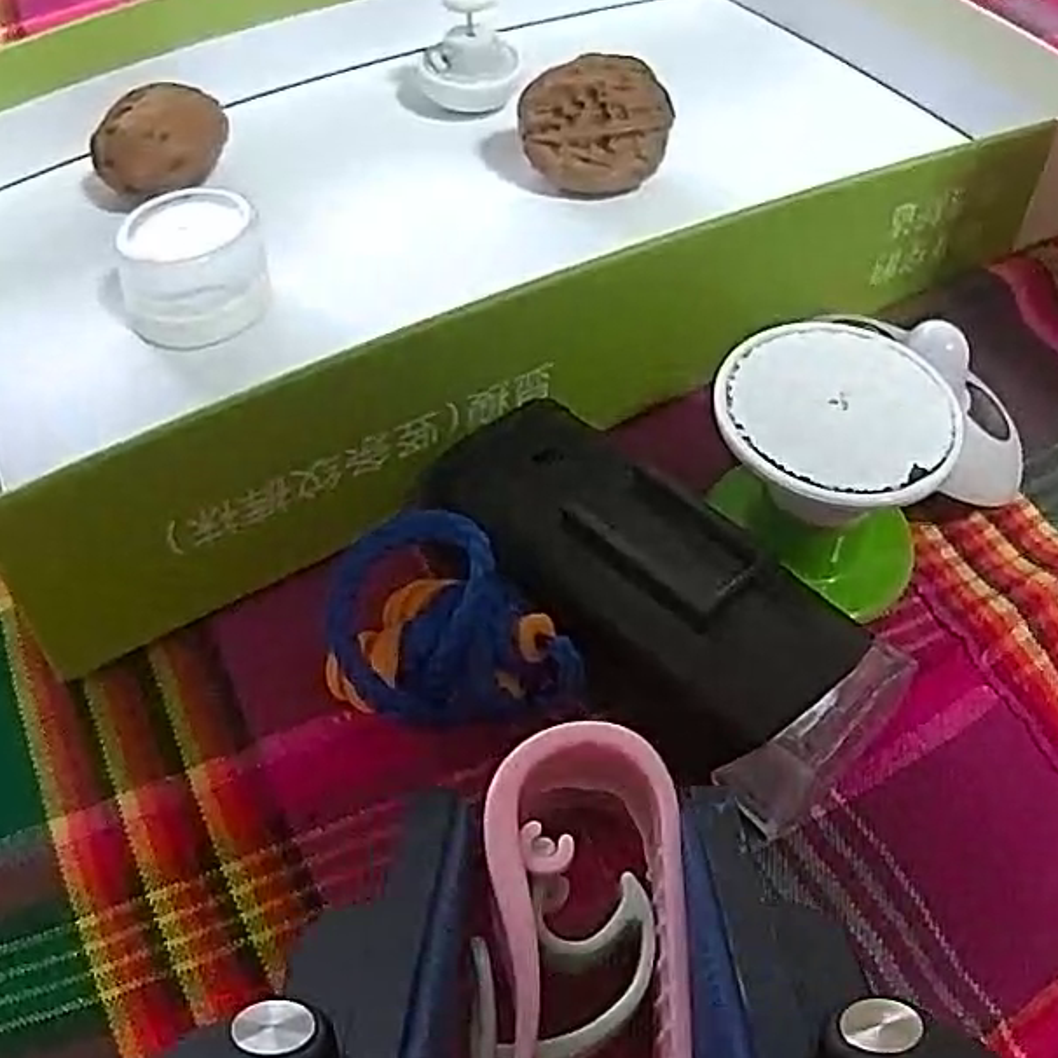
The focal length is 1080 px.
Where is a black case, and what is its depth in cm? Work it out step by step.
Position in the image: (659, 585)
Edges: (584, 654), (710, 507)
Apparent span = sqrt((710 - 584)^2 + (654 - 507)^2) = 194 px
True span ≈ 2.5 cm
Depth = focal length * true span / apparent span = 1080 * 2.5 / 194 = 13.9 cm
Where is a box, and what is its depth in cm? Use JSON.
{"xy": [501, 341], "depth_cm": 14.3}
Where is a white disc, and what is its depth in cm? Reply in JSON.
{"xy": [842, 419], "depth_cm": 13.6}
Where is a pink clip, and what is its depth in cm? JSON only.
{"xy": [508, 835], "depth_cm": 11.1}
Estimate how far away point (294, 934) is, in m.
0.120
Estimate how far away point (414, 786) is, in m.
0.134
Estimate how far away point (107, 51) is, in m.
0.210
